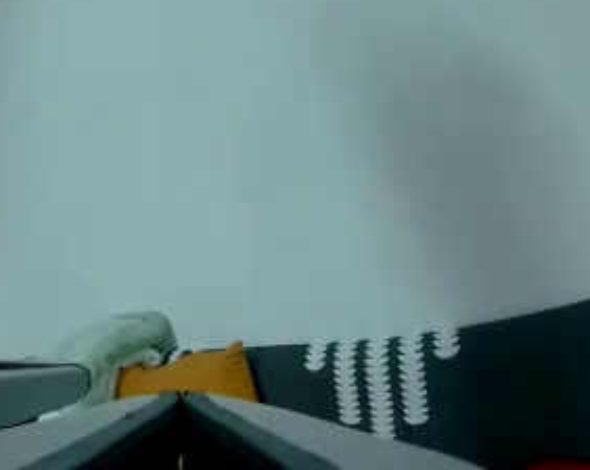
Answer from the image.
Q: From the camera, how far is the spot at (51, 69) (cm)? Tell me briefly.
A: Approximately 71.0 centimetres.
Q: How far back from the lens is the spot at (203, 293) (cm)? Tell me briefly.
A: 78.9 centimetres.
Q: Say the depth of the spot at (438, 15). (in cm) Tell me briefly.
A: Around 45.3 centimetres.
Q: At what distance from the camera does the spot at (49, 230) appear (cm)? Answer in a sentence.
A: It's 94.4 centimetres away.
